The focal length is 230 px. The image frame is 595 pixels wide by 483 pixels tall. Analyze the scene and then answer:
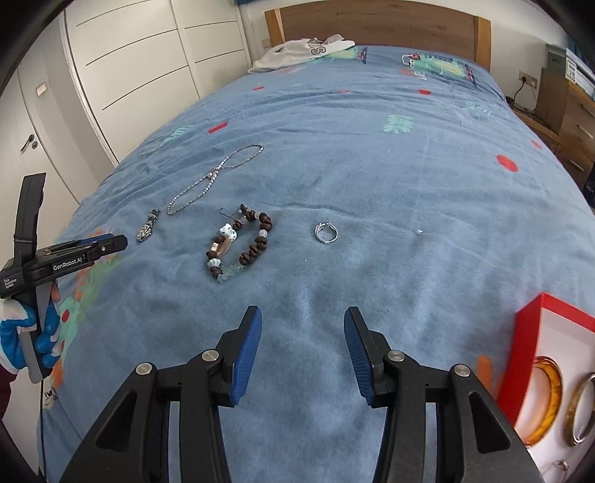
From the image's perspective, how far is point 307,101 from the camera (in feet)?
1.384

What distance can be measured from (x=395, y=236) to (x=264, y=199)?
134 millimetres

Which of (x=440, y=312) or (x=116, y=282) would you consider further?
(x=116, y=282)

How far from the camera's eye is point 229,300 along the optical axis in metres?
0.170

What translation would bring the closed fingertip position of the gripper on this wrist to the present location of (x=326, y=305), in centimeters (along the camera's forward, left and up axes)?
(2.4, -1.5, 0.1)

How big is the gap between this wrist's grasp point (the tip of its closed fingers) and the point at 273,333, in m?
0.034

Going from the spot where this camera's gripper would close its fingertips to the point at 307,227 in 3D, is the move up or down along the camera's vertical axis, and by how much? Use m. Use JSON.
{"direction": "up", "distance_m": 0.059}

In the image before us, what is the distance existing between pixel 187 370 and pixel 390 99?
56.7cm

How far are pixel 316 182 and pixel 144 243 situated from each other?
0.219 metres

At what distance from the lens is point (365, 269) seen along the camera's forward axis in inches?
6.46

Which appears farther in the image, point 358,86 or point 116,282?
point 358,86

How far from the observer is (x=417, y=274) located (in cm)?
15.5

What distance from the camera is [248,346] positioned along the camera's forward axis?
85mm

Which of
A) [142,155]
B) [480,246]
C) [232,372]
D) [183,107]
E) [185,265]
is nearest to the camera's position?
[232,372]

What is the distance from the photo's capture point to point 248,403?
122mm

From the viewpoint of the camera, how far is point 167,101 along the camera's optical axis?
93.3 centimetres

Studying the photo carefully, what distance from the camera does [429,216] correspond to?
0.186m

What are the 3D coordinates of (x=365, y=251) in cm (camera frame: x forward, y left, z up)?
(17.4, -4.9, 0.2)

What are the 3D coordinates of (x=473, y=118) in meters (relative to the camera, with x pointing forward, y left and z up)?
(0.348, -0.395, 0.312)

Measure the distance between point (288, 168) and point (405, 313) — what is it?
7.94 inches

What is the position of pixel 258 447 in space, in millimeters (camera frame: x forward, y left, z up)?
(104, 28, -122)

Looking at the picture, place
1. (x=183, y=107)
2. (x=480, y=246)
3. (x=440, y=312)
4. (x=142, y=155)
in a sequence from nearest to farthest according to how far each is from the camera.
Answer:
(x=440, y=312)
(x=480, y=246)
(x=142, y=155)
(x=183, y=107)

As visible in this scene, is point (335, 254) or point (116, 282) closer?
point (335, 254)

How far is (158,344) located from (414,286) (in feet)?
0.693

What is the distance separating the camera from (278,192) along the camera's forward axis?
234 millimetres

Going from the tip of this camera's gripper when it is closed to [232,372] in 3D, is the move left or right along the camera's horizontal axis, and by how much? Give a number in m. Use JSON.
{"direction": "left", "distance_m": 0.024}

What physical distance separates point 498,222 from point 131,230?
45.2 cm
